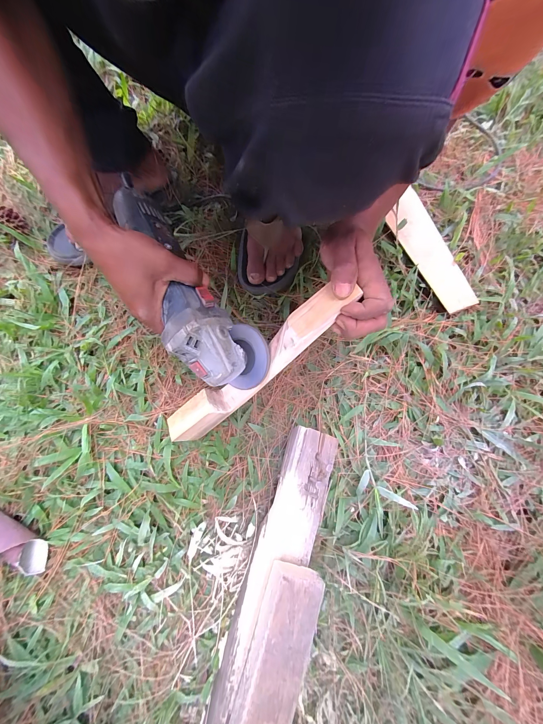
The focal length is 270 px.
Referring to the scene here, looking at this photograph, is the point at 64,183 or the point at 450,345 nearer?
the point at 64,183

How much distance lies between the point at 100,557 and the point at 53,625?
92 mm

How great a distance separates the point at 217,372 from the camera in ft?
1.000

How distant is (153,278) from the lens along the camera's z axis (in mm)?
289

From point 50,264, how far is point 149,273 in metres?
0.336

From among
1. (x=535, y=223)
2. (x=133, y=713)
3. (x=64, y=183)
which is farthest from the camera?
(x=535, y=223)

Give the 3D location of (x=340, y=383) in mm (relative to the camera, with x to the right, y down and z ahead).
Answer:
(110, 34, 429)

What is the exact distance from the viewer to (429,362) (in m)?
0.426

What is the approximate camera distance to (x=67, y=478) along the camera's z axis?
1.300ft

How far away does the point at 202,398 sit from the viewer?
0.365m

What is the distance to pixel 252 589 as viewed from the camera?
339mm

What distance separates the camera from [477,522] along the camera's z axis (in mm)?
393

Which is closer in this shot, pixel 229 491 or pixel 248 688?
pixel 248 688

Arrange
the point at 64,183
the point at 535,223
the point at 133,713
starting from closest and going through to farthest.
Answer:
1. the point at 64,183
2. the point at 133,713
3. the point at 535,223

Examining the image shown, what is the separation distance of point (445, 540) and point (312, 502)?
22.0cm

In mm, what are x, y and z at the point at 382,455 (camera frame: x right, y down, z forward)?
(169, 142, 410)

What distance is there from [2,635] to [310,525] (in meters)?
0.424

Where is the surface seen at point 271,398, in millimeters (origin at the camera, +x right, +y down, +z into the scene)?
(0, 58, 424)

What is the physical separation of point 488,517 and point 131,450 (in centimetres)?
53.1

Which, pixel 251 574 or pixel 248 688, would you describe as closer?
pixel 248 688

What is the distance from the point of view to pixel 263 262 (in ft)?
1.557

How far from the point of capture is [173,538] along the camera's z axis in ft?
1.265

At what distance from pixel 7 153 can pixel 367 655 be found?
3.387ft
